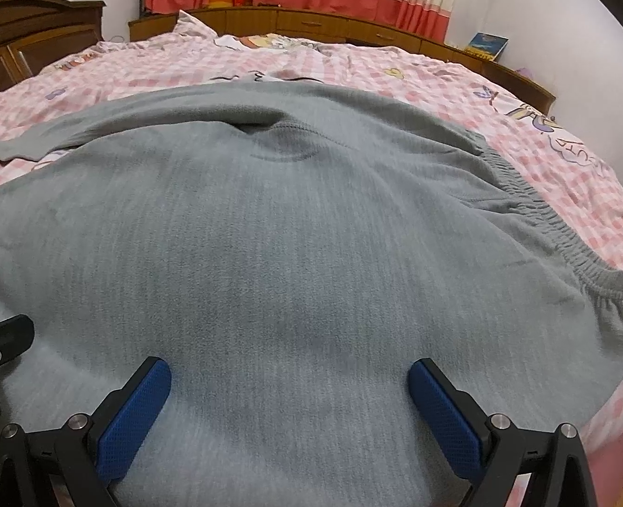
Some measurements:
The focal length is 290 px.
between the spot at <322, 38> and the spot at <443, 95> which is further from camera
the spot at <322, 38>

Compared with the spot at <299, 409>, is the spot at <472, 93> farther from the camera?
yes

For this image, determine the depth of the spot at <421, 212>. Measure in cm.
14.5 cm

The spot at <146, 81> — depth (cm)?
34.5 cm

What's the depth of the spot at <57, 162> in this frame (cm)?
12.6 cm

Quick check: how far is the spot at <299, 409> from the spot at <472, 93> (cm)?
76.3 cm

